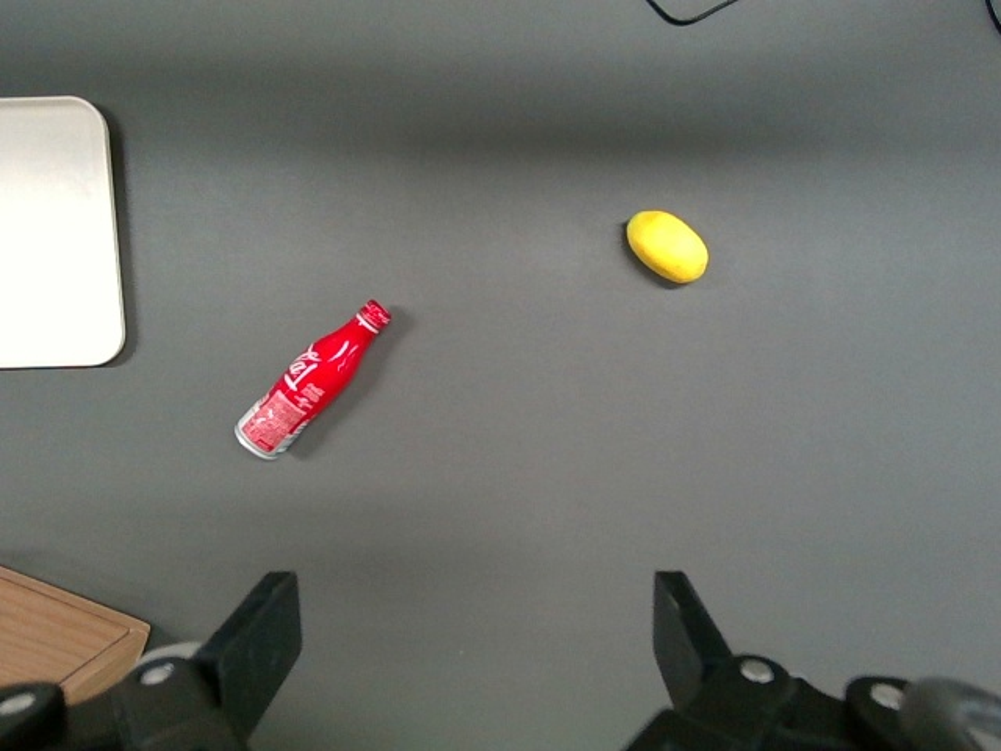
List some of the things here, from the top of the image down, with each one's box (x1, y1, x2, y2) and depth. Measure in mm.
1. yellow lemon: [626, 210, 709, 283]; 539 mm
2. red soda bottle: [235, 300, 391, 460]; 545 mm

